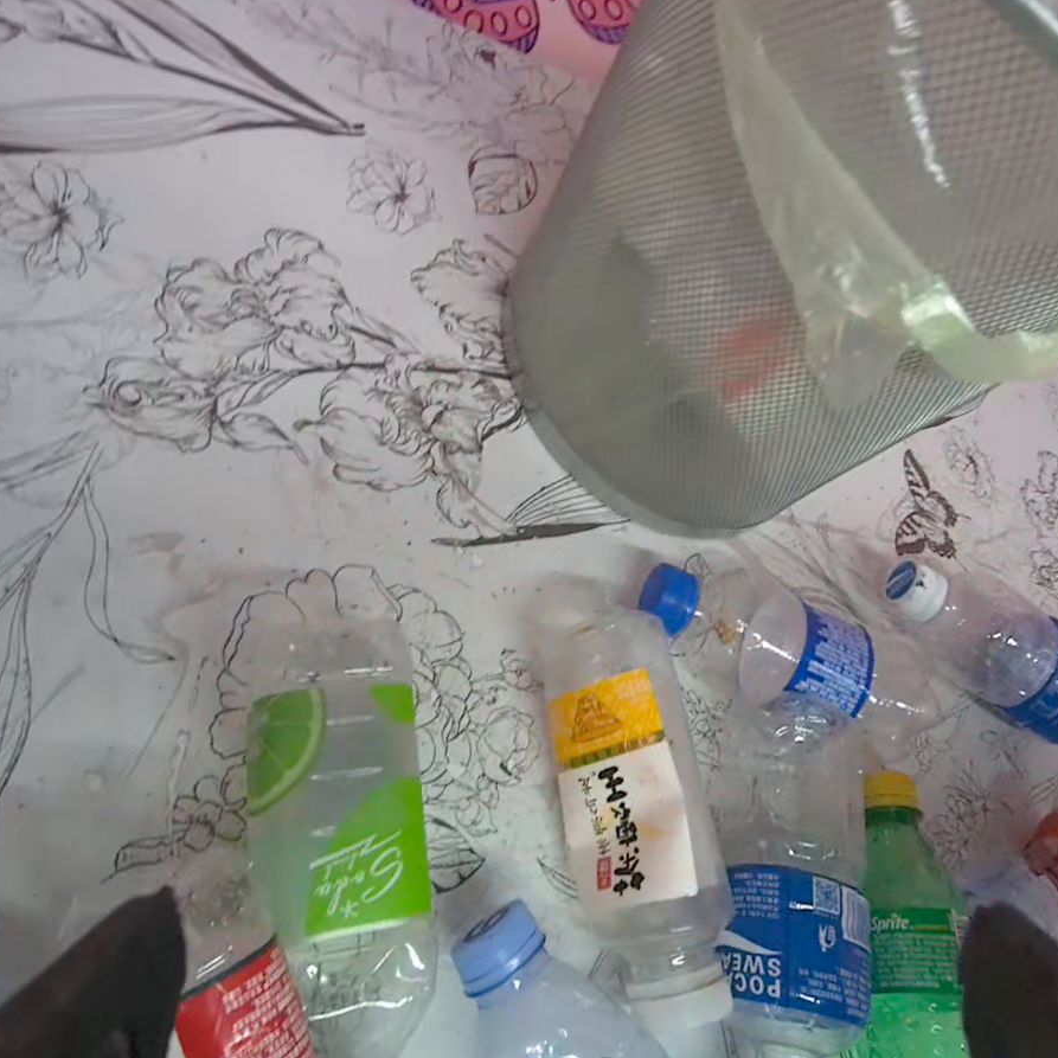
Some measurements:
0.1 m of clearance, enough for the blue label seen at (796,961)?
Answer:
yes
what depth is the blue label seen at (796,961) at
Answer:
Depth: 0.310 m.
